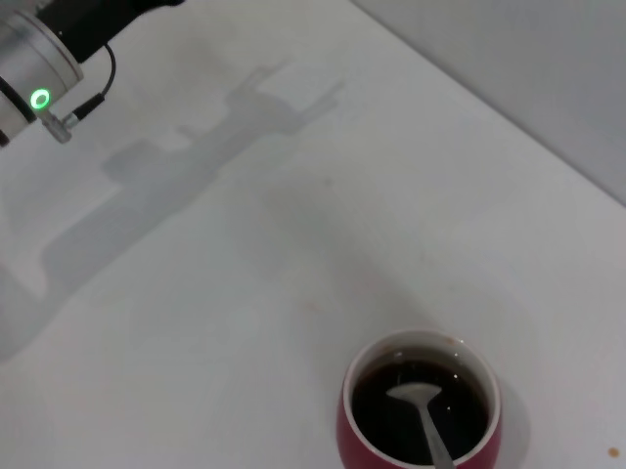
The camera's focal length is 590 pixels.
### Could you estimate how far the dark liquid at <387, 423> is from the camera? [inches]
13.4 inches.

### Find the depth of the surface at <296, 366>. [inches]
16.1 inches.

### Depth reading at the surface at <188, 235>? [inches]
19.2 inches.

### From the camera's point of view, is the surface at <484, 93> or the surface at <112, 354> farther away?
The surface at <484, 93>.

